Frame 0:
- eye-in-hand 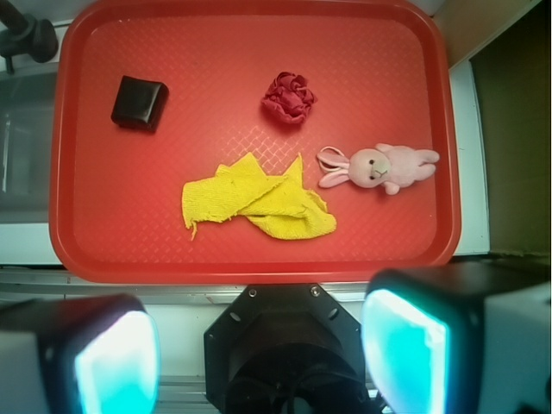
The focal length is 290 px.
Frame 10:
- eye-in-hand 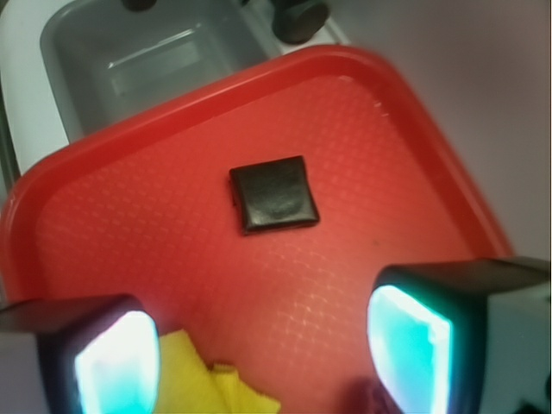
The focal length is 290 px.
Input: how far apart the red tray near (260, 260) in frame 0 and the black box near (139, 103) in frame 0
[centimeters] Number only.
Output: 18.9
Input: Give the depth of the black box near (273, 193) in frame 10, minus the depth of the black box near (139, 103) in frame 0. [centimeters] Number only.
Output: -9.8
